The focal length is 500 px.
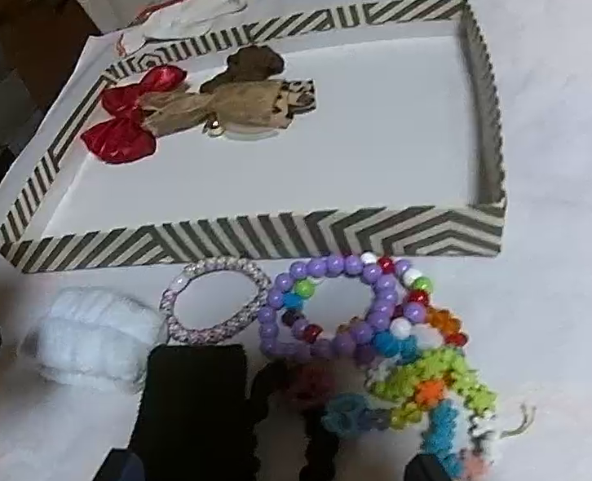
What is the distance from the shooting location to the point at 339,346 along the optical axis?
20.3cm

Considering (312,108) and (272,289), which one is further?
(312,108)

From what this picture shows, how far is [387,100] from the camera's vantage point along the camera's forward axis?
0.331m

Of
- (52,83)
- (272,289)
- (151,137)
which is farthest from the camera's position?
(52,83)

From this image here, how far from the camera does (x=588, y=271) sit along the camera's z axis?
21.2 cm

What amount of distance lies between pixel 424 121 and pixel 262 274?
146mm

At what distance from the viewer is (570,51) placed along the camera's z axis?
327 millimetres

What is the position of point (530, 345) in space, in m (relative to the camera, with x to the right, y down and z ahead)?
(0.103, 0.042, 0.198)

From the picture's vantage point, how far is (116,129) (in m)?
0.388

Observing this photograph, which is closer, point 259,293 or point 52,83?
point 259,293

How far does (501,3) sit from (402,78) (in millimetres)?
162

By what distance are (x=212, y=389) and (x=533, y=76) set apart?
0.298 meters

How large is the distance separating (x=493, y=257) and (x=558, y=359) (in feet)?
0.200

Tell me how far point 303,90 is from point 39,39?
1.021m

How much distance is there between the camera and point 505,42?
352mm

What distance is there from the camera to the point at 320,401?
199mm

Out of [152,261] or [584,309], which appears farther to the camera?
[152,261]

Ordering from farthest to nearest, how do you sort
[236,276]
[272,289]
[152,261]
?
[152,261], [236,276], [272,289]

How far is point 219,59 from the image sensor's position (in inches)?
16.80

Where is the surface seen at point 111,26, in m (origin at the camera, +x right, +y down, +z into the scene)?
(-0.412, -0.513, 1.033)

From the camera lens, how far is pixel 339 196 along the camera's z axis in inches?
11.23

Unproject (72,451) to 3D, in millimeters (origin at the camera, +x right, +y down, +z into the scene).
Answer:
(-120, 109, 229)

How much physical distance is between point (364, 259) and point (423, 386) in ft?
0.252
